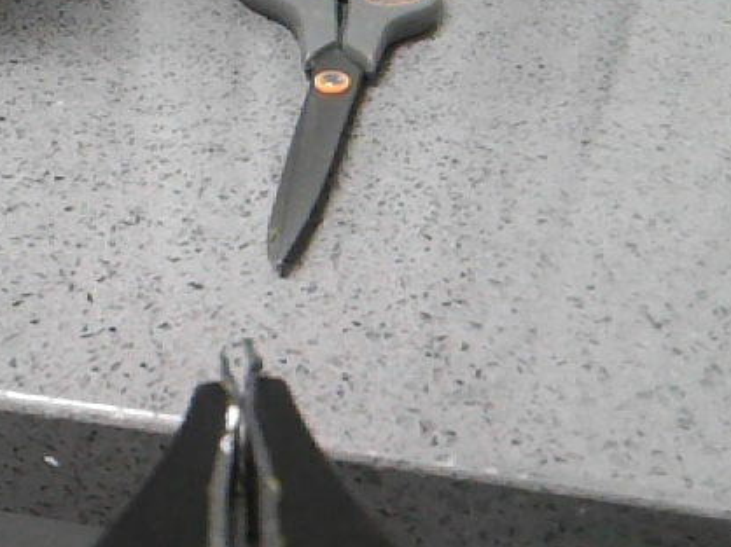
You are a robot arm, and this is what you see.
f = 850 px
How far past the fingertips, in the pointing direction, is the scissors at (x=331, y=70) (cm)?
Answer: 17.0 cm
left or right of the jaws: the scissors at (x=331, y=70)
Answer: right
